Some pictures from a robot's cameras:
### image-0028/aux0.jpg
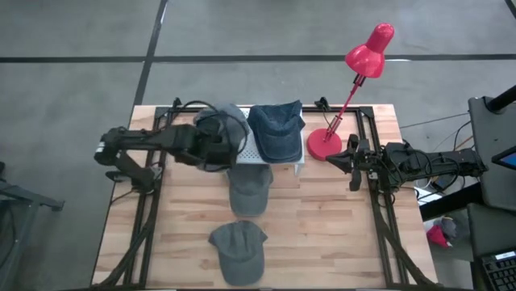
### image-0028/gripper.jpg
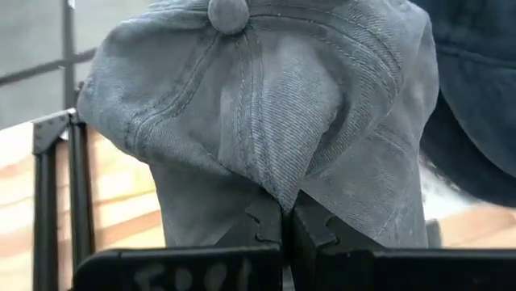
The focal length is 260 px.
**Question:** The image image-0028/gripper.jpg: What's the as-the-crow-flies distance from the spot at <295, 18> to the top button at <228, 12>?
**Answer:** 1.1 in

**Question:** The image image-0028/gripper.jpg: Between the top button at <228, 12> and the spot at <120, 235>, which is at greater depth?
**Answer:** the spot at <120, 235>

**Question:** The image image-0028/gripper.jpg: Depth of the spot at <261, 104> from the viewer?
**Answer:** 3.8 in

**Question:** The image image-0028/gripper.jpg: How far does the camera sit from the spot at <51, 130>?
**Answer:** 17.8 in

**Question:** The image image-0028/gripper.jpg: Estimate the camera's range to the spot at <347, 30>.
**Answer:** 4.1 in

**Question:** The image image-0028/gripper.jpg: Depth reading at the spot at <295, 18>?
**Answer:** 4.3 in

